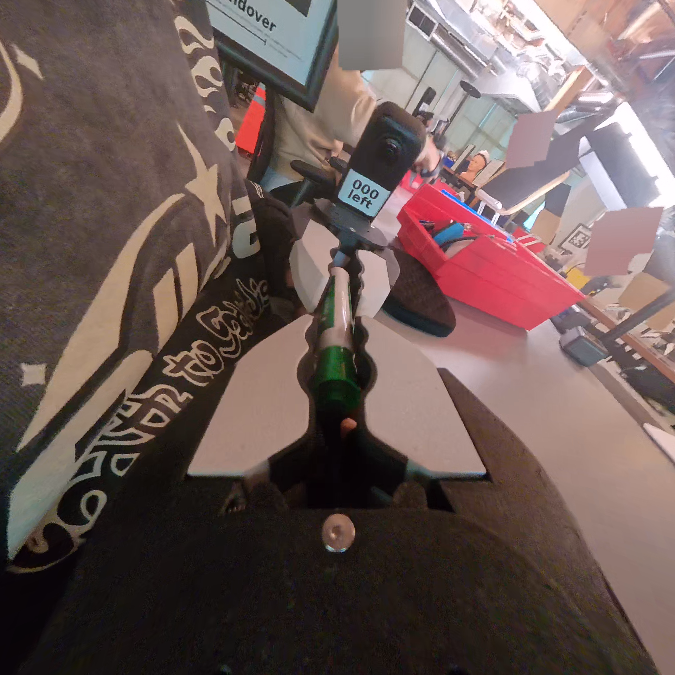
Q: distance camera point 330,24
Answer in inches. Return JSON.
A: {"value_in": 15.3}
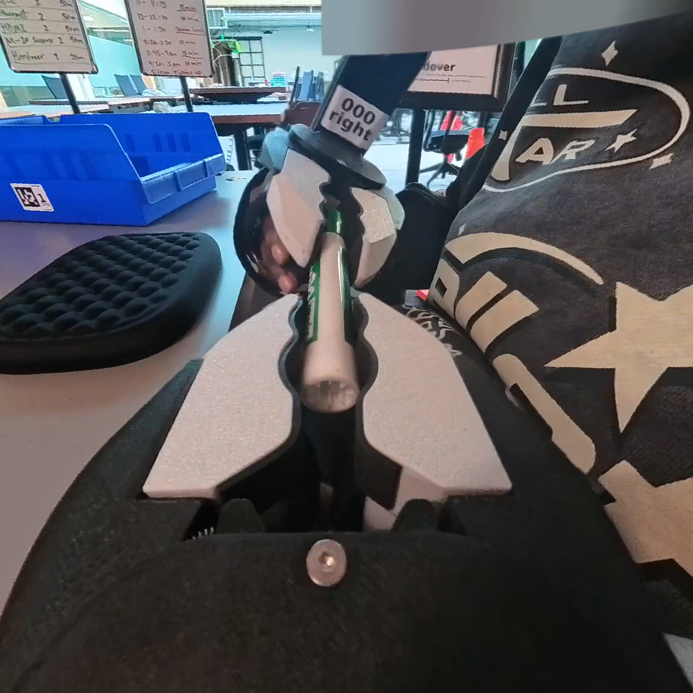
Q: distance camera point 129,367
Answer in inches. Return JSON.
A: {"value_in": 7.5}
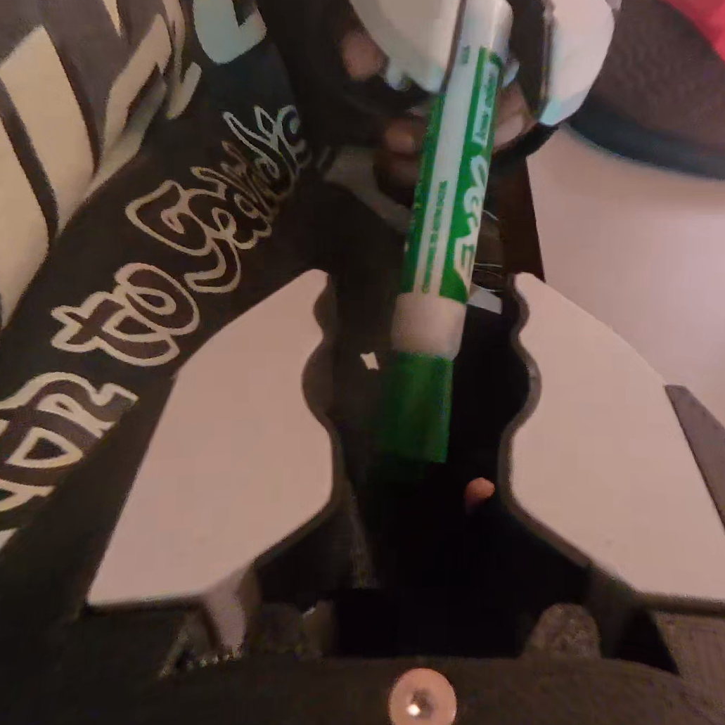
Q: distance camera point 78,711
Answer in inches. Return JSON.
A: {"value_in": 2.3}
